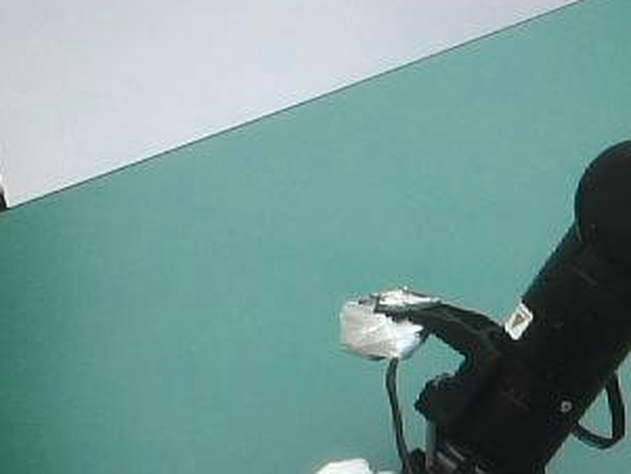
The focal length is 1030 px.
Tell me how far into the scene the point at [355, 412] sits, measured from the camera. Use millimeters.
624 millimeters

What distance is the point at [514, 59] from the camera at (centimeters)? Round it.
86 centimeters

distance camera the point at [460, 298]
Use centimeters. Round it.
68 centimeters

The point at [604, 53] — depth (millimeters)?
859 millimeters

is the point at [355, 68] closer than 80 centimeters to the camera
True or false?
false

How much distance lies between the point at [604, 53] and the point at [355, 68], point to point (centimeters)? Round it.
107 centimeters

